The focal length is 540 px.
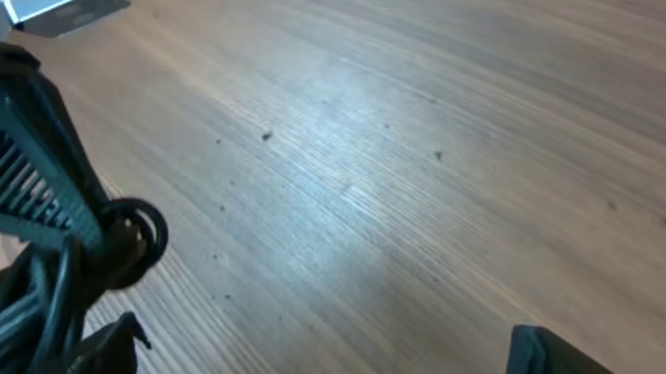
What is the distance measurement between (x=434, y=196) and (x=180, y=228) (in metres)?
0.218

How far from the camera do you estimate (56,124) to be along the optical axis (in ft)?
0.767

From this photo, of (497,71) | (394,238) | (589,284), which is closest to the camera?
(589,284)

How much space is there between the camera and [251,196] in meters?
0.448

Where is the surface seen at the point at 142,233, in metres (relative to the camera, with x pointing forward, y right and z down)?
(0.228, -0.081, 0.019)

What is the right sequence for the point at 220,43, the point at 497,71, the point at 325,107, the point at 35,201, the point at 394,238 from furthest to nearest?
1. the point at 220,43
2. the point at 325,107
3. the point at 497,71
4. the point at 394,238
5. the point at 35,201

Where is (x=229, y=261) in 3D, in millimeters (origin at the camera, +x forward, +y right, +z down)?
(428, -82, 58)

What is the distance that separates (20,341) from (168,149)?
14.14 inches

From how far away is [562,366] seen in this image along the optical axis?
0.080 meters

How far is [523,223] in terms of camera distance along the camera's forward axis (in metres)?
0.359

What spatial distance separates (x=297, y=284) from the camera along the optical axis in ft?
1.308

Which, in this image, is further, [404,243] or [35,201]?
[404,243]

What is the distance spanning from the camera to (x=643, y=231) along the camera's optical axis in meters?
0.330

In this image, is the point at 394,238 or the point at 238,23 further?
the point at 238,23

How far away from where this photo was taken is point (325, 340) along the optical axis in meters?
0.373

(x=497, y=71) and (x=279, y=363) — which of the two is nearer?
(x=279, y=363)

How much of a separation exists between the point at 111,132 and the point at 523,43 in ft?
1.329

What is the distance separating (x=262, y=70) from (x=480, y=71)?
205 mm

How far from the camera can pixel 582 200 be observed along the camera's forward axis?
1.153ft

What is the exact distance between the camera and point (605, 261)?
13.03 inches

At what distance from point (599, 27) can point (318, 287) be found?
289mm

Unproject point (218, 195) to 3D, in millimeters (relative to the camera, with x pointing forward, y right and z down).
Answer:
(460, -98, 7)

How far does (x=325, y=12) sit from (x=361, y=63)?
0.270 ft
